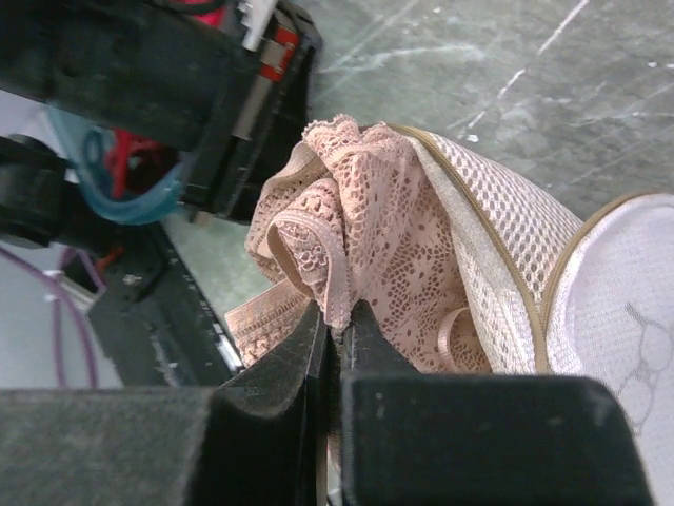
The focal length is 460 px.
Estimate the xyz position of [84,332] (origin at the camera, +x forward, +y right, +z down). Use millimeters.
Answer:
(496, -266, 84)

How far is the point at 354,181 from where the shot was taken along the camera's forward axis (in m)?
0.13

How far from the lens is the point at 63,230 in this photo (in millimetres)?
440

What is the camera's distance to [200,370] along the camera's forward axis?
0.40 m

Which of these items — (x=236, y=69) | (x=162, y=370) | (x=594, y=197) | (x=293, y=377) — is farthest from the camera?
(x=162, y=370)

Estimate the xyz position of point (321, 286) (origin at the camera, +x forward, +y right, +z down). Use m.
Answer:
(0.124, -0.004, 0.009)

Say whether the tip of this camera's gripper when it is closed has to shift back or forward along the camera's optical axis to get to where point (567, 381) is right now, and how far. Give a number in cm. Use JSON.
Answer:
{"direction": "back", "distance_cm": 11.6}

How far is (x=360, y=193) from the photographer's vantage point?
4.99 inches

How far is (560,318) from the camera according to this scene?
14.2 cm

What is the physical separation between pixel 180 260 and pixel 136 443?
0.44 meters

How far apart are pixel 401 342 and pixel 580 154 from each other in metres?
0.22

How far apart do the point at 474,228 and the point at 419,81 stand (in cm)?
26.0

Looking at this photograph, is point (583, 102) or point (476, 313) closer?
point (476, 313)

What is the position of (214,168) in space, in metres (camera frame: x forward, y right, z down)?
(0.200, -0.053, -0.037)

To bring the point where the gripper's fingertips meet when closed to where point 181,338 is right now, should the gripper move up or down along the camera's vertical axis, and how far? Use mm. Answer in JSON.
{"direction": "down", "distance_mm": 60}

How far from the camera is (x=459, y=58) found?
1.164 feet

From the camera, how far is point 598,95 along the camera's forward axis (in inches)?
11.62

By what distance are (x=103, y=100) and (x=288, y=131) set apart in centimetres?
7.7

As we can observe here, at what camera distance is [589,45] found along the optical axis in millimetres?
307

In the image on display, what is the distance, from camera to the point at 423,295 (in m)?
0.15

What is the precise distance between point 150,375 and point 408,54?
1.202 feet

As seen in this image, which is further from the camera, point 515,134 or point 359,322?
point 515,134

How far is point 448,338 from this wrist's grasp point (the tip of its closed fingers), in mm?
37

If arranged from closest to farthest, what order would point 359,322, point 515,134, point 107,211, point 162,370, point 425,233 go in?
point 359,322
point 425,233
point 515,134
point 107,211
point 162,370

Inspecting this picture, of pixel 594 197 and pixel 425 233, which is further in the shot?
pixel 594 197

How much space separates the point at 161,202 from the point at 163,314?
128 mm

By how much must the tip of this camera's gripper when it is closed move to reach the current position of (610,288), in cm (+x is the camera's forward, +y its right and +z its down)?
(0.6, 9.4, -0.6)
